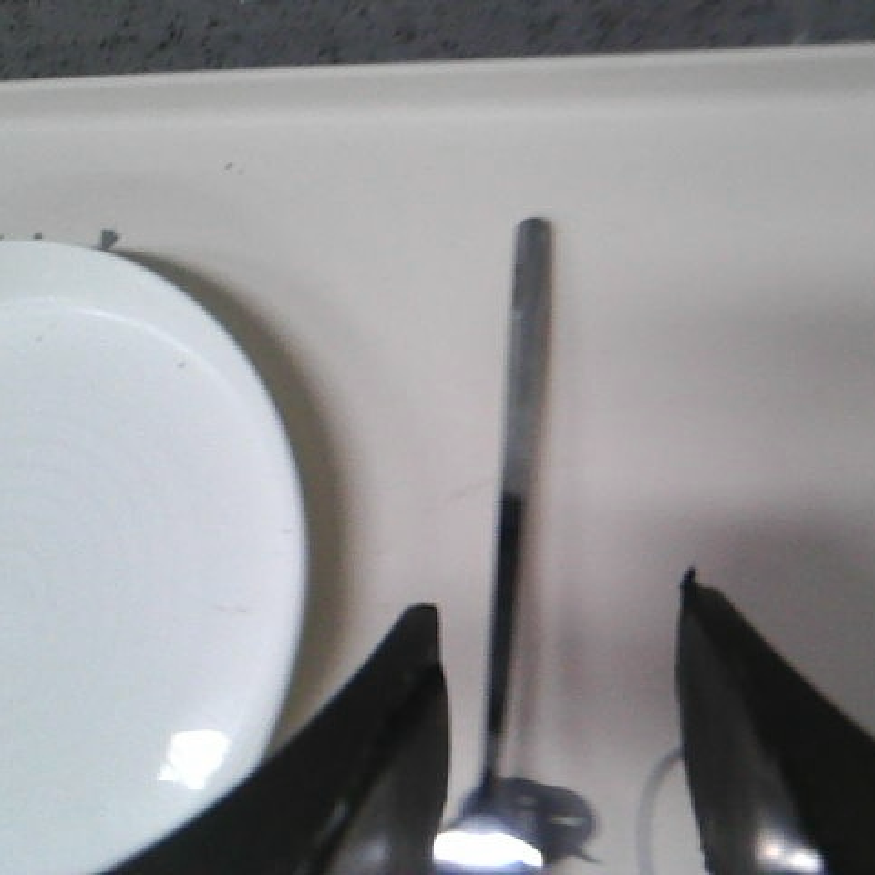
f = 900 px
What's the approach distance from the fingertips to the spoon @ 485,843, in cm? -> ~5.5 cm
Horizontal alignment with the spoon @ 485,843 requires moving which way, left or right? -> left
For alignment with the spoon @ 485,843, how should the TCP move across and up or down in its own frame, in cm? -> 1.7 cm to the left / 8.7 cm down
